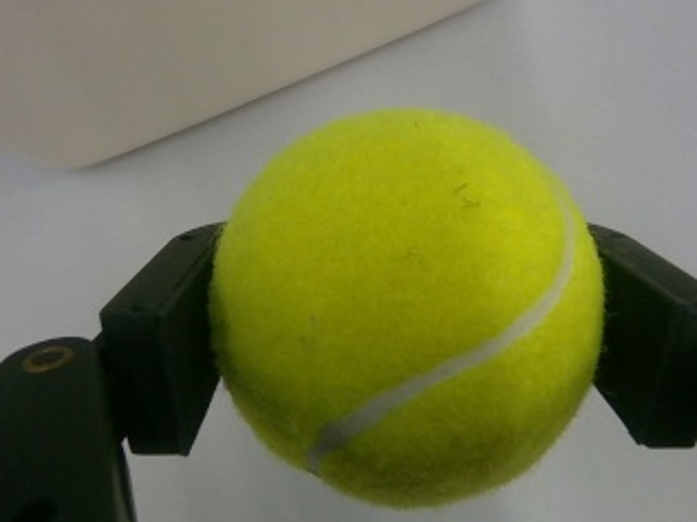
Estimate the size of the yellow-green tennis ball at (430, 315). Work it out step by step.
Physical size ≈ 6.4 cm
Endpoints: (231, 216), (584, 392)
Apparent size = √((584 − 231)² + (392 − 216)²) = 394 px
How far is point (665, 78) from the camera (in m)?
0.209
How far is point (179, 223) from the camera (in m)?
0.214
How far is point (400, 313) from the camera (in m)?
0.065
